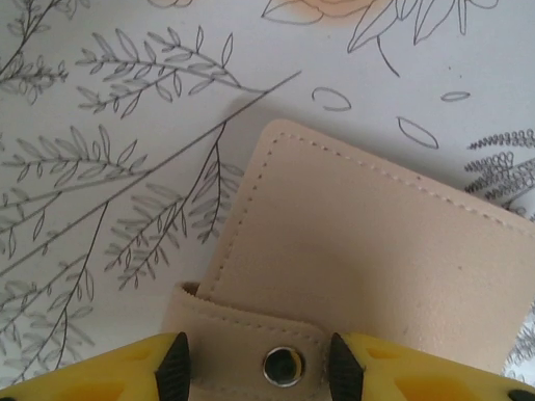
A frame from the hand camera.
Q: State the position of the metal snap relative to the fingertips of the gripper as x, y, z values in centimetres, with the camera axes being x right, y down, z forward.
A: [0.5, 0.4, 0.1]
